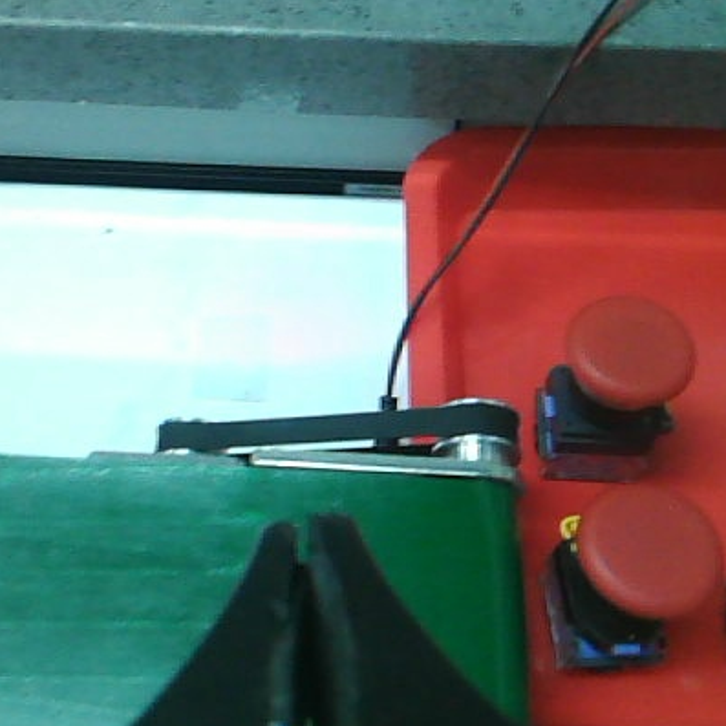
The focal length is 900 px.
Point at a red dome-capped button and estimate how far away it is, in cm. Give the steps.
Location: (629, 348)
Endpoints: (567, 352), (693, 352)
Apparent span = 693 - 567 = 126 px
Physical span: about 3.6 cm
Distance = focal length * physical span / apparent span = 900 * 3.6 / 126 = 25.7 cm
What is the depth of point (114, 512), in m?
0.26
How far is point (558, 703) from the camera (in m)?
0.28
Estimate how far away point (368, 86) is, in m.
0.34
